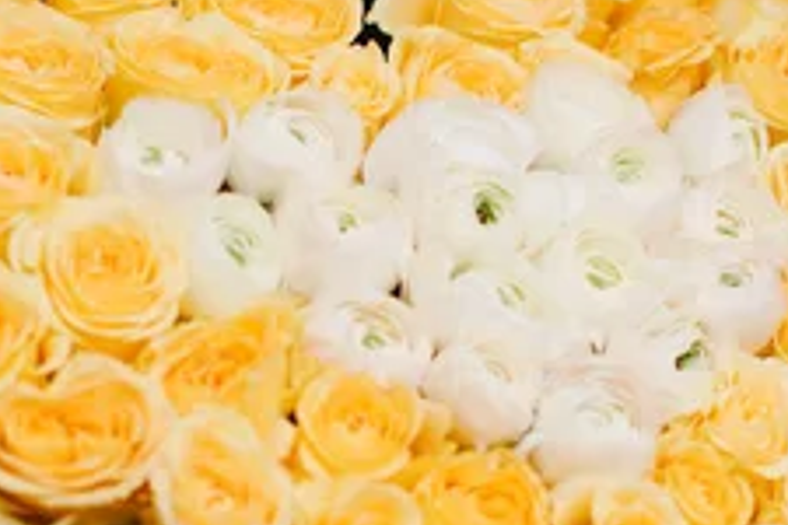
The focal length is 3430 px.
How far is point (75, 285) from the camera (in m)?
0.928
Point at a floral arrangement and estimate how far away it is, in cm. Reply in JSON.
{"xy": [422, 306], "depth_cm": 95.5}
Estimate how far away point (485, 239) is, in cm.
96.6
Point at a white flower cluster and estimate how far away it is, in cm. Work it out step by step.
Pixel: (488, 246)
Edge pixels: (103, 176), (782, 302)
Size in pixels = sqrt((782 - 103)**2 + (302 - 176)**2) = 691 px
True size ~ 19.6 cm
Distance = focal length * true size / size in pixels = 3430 * 19.6 / 691 = 97.3 cm
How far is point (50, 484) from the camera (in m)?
0.900
